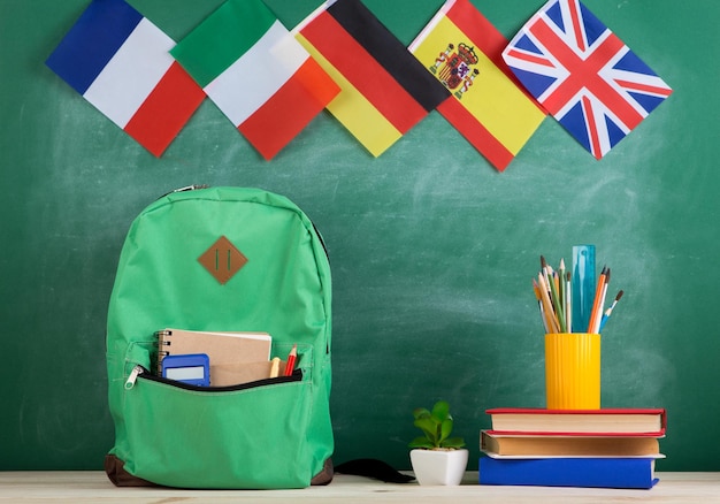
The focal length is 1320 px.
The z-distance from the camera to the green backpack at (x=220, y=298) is 1.81 meters.
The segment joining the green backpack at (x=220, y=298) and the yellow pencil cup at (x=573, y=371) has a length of 0.49 meters.
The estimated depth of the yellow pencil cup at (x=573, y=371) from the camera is 1.79 meters.
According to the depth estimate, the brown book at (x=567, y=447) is 1.73 meters from the camera.
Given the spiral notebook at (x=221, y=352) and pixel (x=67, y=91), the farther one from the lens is pixel (x=67, y=91).
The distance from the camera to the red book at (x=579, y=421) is 1.72 meters.
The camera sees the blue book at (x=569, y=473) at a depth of 1.71 meters.
